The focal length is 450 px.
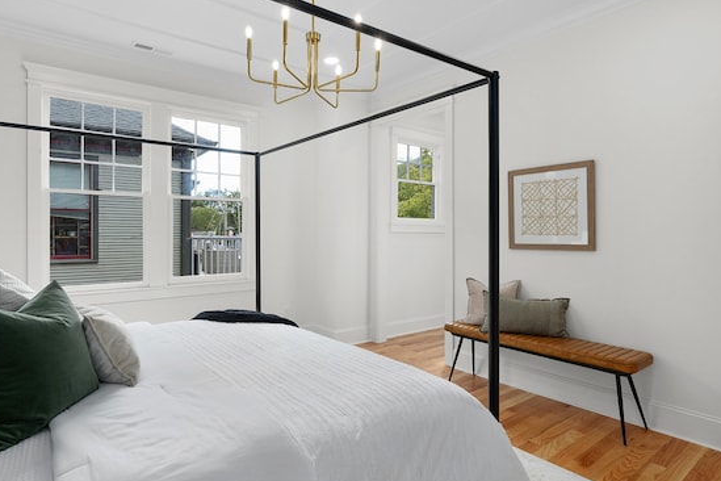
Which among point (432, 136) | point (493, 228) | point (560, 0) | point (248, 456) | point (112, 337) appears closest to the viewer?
point (248, 456)

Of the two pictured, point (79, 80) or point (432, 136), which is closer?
point (79, 80)

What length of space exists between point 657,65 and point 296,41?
2.47 m

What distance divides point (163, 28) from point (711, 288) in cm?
390

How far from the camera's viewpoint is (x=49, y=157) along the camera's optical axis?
11.2 ft

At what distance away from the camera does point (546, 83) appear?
329cm

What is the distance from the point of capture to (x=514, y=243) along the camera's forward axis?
3.49 meters

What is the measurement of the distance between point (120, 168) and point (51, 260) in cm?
93

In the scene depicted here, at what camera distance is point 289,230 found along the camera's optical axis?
4.66 m

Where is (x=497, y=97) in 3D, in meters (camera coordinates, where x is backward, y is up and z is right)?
(-1.80, 0.57, 0.54)

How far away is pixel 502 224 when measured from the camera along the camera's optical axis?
11.7ft

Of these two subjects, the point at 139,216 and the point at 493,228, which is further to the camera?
the point at 139,216

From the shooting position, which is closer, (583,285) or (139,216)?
(583,285)

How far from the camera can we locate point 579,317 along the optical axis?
3.15 metres

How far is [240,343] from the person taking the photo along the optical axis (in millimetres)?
1944

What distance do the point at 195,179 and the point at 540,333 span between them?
3.21 meters

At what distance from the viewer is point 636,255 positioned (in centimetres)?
286

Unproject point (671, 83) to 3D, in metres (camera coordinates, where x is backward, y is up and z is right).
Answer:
(-2.69, 0.92, 1.81)

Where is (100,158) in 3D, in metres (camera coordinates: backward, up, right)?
(-3.81, 0.72, -2.28)

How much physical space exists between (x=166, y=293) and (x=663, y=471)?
3.64 meters

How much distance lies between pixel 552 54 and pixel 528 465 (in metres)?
2.69

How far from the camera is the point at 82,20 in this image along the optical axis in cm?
305

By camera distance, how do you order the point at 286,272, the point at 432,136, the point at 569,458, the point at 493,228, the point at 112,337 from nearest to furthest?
the point at 112,337 → the point at 493,228 → the point at 569,458 → the point at 286,272 → the point at 432,136
